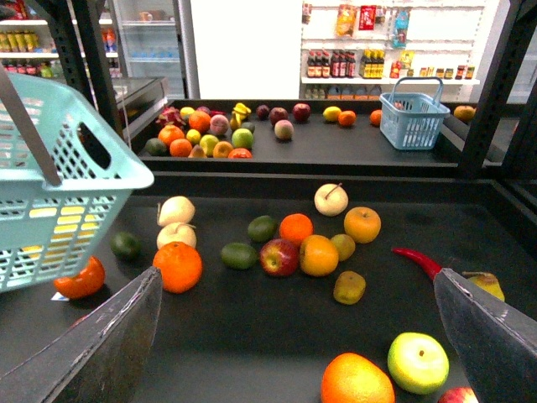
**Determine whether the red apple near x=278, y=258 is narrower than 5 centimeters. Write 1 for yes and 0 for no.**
0

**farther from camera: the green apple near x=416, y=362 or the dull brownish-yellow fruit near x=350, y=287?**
The dull brownish-yellow fruit, it's more distant.

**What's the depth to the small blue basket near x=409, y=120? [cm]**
It's 130 centimeters away.

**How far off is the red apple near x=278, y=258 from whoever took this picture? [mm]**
The red apple near x=278, y=258 sits about 678 millimeters away.

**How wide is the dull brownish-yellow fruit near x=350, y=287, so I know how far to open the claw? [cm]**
Approximately 6 centimeters.

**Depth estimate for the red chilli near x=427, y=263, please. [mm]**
722 millimeters.

